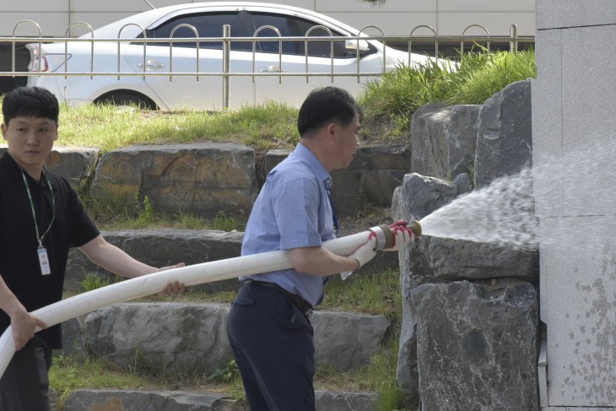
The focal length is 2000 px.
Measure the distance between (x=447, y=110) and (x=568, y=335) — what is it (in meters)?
3.72

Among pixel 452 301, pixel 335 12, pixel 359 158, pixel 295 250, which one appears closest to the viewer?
pixel 295 250

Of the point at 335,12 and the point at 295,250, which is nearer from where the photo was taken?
the point at 295,250

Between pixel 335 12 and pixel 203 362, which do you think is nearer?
pixel 203 362

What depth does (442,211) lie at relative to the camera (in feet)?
36.1

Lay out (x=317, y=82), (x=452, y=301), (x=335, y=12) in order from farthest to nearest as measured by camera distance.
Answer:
(x=335, y=12) → (x=317, y=82) → (x=452, y=301)

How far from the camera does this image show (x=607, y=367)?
10712 mm

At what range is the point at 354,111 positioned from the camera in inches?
303

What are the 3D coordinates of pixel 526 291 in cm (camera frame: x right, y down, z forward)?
(120, 47, 1101)

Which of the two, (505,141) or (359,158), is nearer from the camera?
(505,141)

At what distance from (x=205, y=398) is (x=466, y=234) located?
1.86m

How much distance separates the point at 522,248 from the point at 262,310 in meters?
4.00

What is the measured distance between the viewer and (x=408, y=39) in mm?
17912

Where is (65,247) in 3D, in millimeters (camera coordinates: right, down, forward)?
(-937, 163, 7745)

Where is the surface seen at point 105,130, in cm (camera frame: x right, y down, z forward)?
(-171, -64, 1698)

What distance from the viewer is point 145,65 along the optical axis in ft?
62.8

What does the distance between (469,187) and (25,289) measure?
494cm

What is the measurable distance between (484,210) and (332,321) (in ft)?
4.99

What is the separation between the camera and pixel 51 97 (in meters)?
7.63

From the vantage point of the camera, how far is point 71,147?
15900mm

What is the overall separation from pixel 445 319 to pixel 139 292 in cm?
368

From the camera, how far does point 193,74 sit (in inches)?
741

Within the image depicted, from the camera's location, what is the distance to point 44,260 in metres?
7.38
